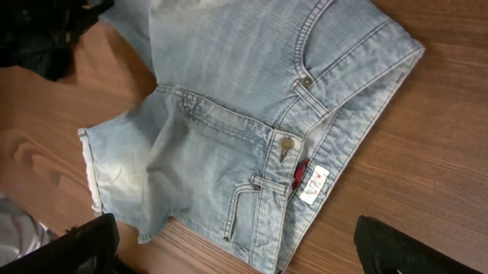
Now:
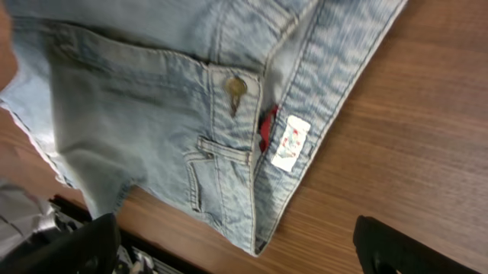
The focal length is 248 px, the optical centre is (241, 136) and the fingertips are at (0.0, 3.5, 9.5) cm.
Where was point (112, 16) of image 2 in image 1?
[225, 94]
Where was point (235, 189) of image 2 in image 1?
[271, 214]
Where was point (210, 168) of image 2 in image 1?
[254, 198]
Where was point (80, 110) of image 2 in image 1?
[174, 144]
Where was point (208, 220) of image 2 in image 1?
[234, 250]
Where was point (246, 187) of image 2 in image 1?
[280, 212]
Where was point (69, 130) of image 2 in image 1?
[160, 155]
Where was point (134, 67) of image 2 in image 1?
[227, 123]
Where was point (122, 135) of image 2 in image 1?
[191, 167]
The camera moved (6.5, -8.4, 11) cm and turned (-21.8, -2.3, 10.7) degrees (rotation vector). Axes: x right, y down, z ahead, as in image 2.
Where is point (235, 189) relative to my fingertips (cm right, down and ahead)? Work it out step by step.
In image 1: (271, 214)
Lens distortion: small
With the camera's turn undone = (271, 214) rotated by (21.8, 2.3, -10.7) degrees = (285, 110)
Shift in y = 110 − 189 = -79 px
Pixels from centre = 110 − 136 = -26 px
Depth = (focal length × move down − pixels from centre × move ahead) ÷ shift = (248 × (-8.4) − (-26) × 11) ÷ (-79) = (-2083.2 − (-286)) ÷ (-79) = -1797.2 ÷ (-79) = 22.7 cm
Right of the camera = (x − centre x) × depth ÷ focal length = (235 − 241) × 22.7 ÷ 248 = -0.5 cm
Down from the camera = (y − centre y) × depth ÷ focal length = (189 − 136) × 22.7 ÷ 248 = 4.9 cm
From the fingertips = (right, down, depth) − fingertips = (-0.5, 4.9, 22.7) − (0.0, 3.5, 9.5) = (-0.5, 1.4, 13.2) cm
Between the fingers? no
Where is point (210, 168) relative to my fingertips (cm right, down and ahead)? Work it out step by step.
In image 1: (254, 198)
Lens distortion: small
With the camera's turn undone = (254, 198) rotated by (21.8, 2.3, -10.7) degrees = (266, 98)
Shift in y = 98 − 168 = -70 px
Pixels from centre = 98 − 136 = -38 px
Depth = (focal length × move down − pixels from centre × move ahead) ÷ shift = (248 × (-8.4) − (-38) × 11) ÷ (-70) = (-2083.2 − (-418)) ÷ (-70) = -1665.2 ÷ (-70) = 23.8 cm
Right of the camera = (x − centre x) × depth ÷ focal length = (210 − 241) × 23.8 ÷ 248 = -3.0 cm
Down from the camera = (y − centre y) × depth ÷ focal length = (168 − 136) × 23.8 ÷ 248 = 3.1 cm
From the fingertips = (right, down, depth) − fingertips = (-3.0, 3.1, 23.8) − (0.0, 3.5, 9.5) = (-3.0, -0.4, 14.3) cm
Between the fingers? no
